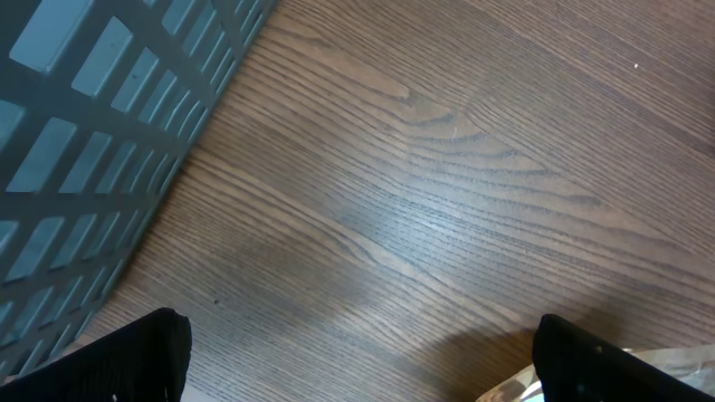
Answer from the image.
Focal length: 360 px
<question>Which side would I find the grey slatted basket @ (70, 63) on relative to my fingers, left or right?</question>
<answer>Left.</answer>
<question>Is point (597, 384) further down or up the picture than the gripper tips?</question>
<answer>Down.</answer>
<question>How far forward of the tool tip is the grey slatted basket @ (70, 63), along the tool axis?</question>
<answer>Approximately 46mm.</answer>
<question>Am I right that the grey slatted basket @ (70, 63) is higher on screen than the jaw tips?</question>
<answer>Yes.</answer>
